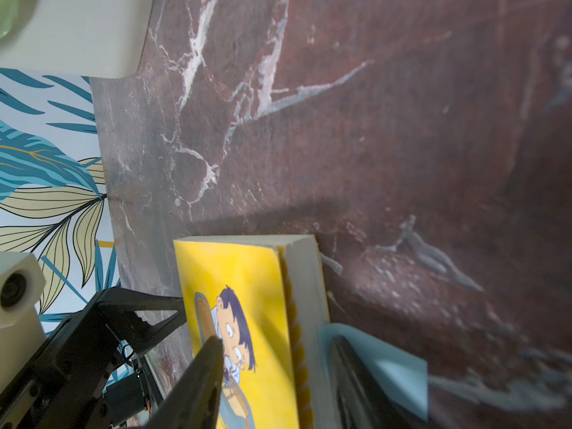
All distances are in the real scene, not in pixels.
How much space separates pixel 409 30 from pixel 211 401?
12.2cm

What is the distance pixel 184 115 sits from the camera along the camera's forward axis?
17.6cm

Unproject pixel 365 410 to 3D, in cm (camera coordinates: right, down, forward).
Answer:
(2.0, 4.7, 6.4)

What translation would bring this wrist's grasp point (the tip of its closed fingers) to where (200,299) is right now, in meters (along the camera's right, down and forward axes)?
(-0.054, 0.004, 0.065)

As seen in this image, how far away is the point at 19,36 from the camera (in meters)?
0.163

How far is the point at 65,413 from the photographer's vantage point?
0.158 meters

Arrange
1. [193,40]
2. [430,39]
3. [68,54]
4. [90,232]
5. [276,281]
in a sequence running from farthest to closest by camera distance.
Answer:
[90,232]
[68,54]
[193,40]
[276,281]
[430,39]

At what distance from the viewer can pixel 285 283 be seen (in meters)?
0.086

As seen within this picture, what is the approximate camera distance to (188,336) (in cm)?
25.0

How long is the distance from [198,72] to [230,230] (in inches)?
3.82

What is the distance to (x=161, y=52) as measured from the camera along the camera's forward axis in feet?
0.627

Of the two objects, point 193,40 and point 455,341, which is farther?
point 193,40

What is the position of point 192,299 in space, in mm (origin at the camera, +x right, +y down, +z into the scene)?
(-70, 58, 176)

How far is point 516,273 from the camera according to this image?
5.8cm

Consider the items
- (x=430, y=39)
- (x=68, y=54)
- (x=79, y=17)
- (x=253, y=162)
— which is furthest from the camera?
(x=68, y=54)

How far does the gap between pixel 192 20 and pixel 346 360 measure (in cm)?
18.9

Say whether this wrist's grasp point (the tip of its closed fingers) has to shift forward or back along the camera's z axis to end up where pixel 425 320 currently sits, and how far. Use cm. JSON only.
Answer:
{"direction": "back", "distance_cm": 2.1}

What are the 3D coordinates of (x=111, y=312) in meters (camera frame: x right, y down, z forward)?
(-0.149, 0.078, 0.199)

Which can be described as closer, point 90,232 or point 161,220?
point 161,220

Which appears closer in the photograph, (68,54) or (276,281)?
(276,281)

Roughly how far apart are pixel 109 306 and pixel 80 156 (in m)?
0.562

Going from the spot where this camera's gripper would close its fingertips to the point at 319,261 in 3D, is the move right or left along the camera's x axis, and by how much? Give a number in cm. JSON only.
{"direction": "right", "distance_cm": 1.8}

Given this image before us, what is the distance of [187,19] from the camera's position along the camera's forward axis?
0.151 metres

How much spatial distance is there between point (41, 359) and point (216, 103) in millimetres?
198

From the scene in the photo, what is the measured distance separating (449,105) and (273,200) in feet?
0.245

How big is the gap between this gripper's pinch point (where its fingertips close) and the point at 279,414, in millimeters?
27

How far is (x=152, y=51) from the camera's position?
0.204 m
